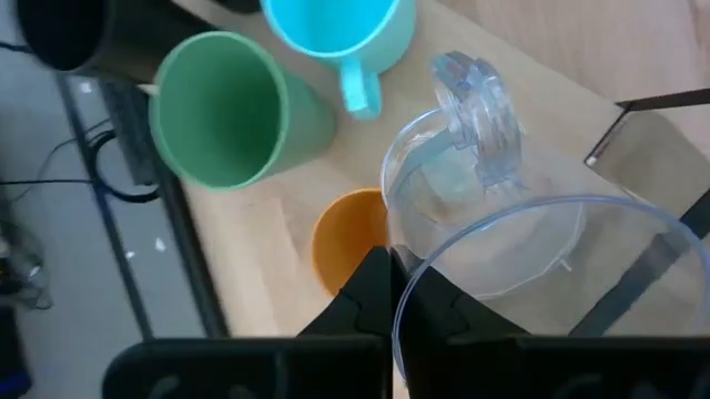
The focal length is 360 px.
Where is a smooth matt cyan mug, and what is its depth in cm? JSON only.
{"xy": [353, 33], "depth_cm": 29.2}
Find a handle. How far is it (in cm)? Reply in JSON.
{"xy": [358, 81], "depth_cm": 22.9}
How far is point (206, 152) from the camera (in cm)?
22.6
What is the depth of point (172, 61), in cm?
20.5
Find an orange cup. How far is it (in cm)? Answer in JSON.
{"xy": [351, 226], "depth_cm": 24.8}
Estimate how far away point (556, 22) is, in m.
0.303
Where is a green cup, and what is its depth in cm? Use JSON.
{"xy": [242, 121], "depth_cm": 26.6}
